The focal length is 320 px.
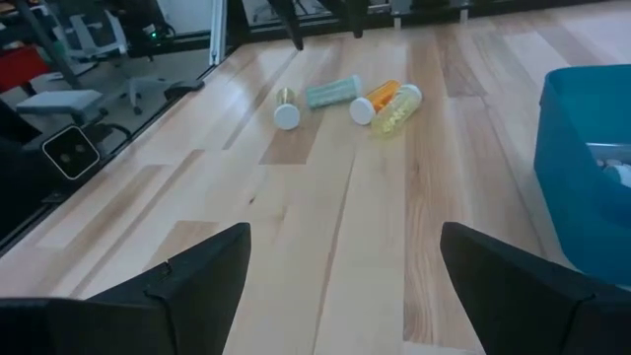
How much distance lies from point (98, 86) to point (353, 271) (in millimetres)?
3728

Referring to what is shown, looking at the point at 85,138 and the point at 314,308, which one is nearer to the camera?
the point at 314,308

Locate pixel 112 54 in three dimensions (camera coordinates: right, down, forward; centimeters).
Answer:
(-166.0, -101.5, 258.4)

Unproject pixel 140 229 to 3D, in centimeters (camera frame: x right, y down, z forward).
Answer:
(-14.4, 4.1, 26.1)

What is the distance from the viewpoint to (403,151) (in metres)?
0.281

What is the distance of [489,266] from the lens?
0.080m

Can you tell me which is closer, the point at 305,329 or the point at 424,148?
the point at 305,329

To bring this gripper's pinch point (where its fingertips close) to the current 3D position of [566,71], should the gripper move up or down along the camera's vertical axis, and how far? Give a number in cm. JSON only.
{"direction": "up", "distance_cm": 8.9}

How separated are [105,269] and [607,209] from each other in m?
0.302

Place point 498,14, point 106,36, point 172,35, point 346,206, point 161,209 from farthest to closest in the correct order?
1. point 106,36
2. point 172,35
3. point 498,14
4. point 161,209
5. point 346,206

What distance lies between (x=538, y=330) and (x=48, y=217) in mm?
377

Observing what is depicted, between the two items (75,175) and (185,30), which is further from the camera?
(185,30)

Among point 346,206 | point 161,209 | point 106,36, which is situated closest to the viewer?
point 346,206

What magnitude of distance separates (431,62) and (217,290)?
1.377ft

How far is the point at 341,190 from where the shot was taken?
0.836ft

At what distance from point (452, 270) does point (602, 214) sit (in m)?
0.094

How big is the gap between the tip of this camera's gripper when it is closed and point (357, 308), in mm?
88

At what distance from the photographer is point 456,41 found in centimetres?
45.6

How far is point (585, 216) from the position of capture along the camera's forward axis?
151 mm

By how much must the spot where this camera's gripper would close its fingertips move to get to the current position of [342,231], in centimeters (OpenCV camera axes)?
(0.8, 1.8, 11.4)

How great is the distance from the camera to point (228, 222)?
25.0 centimetres

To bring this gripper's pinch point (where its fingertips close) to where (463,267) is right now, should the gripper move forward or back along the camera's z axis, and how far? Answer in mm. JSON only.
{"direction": "back", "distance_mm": 18}

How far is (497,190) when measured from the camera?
22.6cm

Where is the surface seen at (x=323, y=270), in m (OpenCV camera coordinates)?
(0.005, 0.057, 0.201)

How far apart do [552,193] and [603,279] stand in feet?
0.173

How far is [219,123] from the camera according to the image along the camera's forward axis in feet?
1.263

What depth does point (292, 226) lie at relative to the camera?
0.235m
